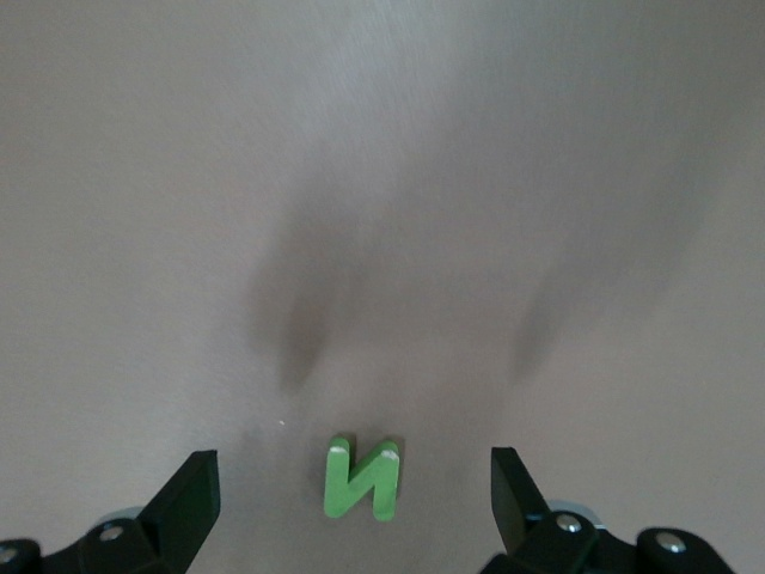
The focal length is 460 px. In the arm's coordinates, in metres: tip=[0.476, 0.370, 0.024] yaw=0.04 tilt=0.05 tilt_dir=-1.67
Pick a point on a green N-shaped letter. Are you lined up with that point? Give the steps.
Green N-shaped letter: at (360, 477)
Going straight down, the gripper lands at: (359, 417)
Gap right in the picture ≈ 0.000 m
Gap up in the picture ≈ -0.023 m
Picture right, in the arm's axes = (cos(yaw), sin(yaw)) = (cos(0.04), sin(0.04)) = (0.999, 0.040)
Picture up, in the arm's axes = (-sin(yaw), cos(yaw)) = (-0.040, 0.999)
Move = gap right × picture right + gap up × picture up = 0.000 × (0.999, 0.040) + (-0.023) × (-0.040, 0.999) = (0.001, -0.023) m
New position = tip + move = (0.476, 0.370) + (0.001, -0.023) = (0.477, 0.347) m
Distance to move = √(0.001² + (-0.023)²) = 0.023 m
Lined up (within 0.02 m)? 0.023 ≥ 0.02, so no
